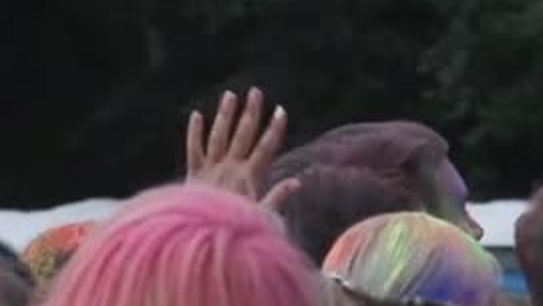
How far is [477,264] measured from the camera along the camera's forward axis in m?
6.14

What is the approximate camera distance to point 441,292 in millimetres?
5980

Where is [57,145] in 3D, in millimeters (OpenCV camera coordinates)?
(-2195, -72, 44166)

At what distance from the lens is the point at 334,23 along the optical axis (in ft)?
125

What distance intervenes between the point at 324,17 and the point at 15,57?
782cm

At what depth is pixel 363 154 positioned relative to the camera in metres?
8.11

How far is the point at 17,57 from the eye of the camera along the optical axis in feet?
148

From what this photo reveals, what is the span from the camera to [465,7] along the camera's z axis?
34.7 meters

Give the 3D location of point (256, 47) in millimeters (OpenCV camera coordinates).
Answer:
(-139, -972, 39688)

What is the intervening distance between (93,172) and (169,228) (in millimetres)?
38821

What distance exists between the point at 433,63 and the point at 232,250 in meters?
30.3

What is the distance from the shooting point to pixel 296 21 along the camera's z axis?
126ft

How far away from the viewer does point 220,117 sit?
7.25m

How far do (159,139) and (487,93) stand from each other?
25.7ft

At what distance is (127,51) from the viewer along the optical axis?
44.2 metres

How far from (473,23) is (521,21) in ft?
5.01

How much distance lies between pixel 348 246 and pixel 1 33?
3879 cm

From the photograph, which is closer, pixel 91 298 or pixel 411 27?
pixel 91 298

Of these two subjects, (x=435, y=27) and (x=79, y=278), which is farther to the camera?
(x=435, y=27)

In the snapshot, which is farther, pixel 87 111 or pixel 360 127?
pixel 87 111

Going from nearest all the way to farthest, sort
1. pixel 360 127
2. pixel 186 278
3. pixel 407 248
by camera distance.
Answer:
pixel 186 278 < pixel 407 248 < pixel 360 127

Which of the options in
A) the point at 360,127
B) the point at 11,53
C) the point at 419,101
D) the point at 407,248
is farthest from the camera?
the point at 11,53

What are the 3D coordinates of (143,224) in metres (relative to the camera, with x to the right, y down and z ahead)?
(-0.14, 0.08, 4.65)
